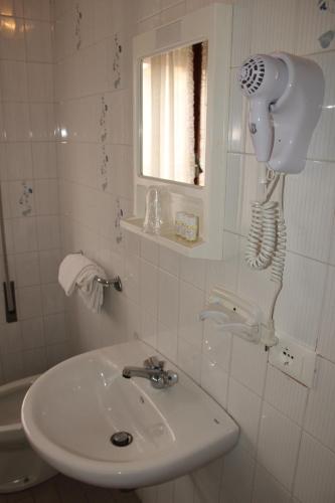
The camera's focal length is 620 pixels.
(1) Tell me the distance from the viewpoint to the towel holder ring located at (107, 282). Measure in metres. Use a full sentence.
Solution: In camera coordinates, the towel holder ring located at (107, 282) has a depth of 1.798 m.
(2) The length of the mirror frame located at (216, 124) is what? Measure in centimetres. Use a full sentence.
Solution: At full length, the mirror frame located at (216, 124) measures close to 48.5 cm.
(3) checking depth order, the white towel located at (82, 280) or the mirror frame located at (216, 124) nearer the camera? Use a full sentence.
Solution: In the depth comparison of the white towel located at (82, 280) and the mirror frame located at (216, 124), the closer one is the mirror frame.
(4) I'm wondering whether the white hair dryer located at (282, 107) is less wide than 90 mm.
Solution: no
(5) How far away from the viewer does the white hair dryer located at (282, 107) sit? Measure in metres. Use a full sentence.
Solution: The z-distance from the camera to the white hair dryer located at (282, 107) is 1.042 m.
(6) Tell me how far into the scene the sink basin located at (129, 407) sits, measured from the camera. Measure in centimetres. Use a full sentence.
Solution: From the lens, the sink basin located at (129, 407) is about 151.7 cm away.
